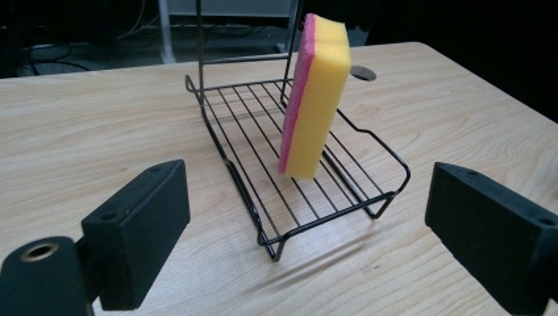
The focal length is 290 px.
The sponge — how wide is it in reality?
About 3 cm, judging by the image.
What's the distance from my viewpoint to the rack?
27 cm from the camera.
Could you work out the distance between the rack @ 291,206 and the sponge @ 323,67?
My estimate is 14 cm.
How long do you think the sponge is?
It's 12 cm long.
